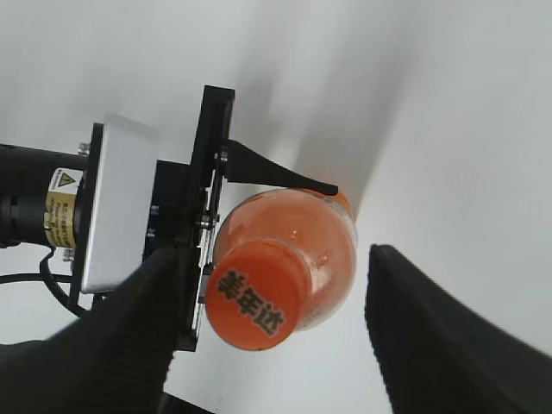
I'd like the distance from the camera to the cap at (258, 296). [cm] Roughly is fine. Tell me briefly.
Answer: Close to 12 cm.
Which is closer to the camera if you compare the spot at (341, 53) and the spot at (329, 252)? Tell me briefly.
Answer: The spot at (329, 252), I think.
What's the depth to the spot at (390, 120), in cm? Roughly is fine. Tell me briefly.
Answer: 33 cm, roughly.
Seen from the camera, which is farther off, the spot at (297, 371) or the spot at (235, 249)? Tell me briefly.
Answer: The spot at (297, 371) is the more distant one.
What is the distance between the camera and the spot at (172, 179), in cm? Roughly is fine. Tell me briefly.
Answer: Looks like 23 cm.
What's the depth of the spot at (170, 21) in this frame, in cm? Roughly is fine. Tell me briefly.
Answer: 36 cm or so.
